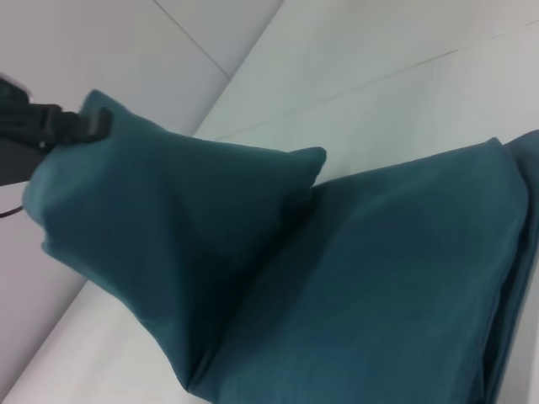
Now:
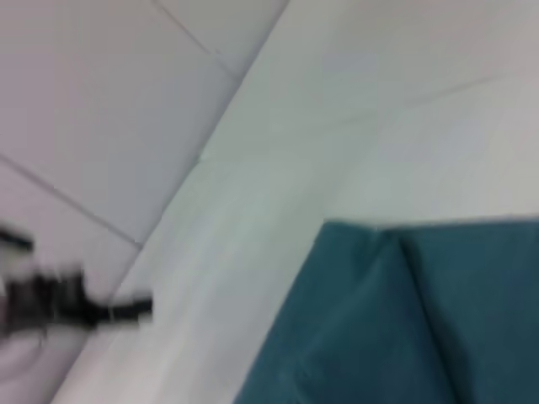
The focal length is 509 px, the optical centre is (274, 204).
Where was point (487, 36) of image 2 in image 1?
[457, 14]
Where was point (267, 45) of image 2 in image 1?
[258, 45]
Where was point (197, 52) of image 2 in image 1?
[190, 46]
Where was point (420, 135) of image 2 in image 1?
[392, 100]
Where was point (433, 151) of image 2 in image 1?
[402, 112]
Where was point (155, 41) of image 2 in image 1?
[150, 32]
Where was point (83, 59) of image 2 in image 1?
[79, 43]
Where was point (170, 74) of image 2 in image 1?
[163, 64]
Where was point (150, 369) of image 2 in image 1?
[125, 330]
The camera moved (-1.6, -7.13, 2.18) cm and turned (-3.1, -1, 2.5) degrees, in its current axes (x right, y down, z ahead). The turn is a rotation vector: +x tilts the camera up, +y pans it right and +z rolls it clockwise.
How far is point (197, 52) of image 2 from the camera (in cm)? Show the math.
Same point in image 1: (190, 46)
Lens distortion: small
Without the rotation = (190, 46) rotated by (3.1, 1, -2.5) degrees = (190, 19)
Parallax in y = 19 - 52 = -33 px
Pixels from centre = 19 - 204 = -185 px
Depth = (focal length * move down - pixels from centre * move ahead) / parallax = (509 * (-7.13) - (-185) * 2.18) / (-33) = (-3629.17 - (-403.3)) / (-33) = -3225.87 / (-33) = 97.8 cm
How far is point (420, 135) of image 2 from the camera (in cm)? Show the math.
Same point in image 1: (392, 100)
Lens distortion: small
Without the rotation = (392, 100) rotated by (3.1, 1, -2.5) degrees = (398, 65)
Parallax in y = 65 - 135 = -70 px
Pixels from centre = 65 - 204 = -139 px
Depth = (focal length * move down - pixels from centre * move ahead) / parallax = (509 * (-7.13) - (-139) * 2.18) / (-70) = (-3629.17 - (-303.02)) / (-70) = -3326.15 / (-70) = 47.5 cm
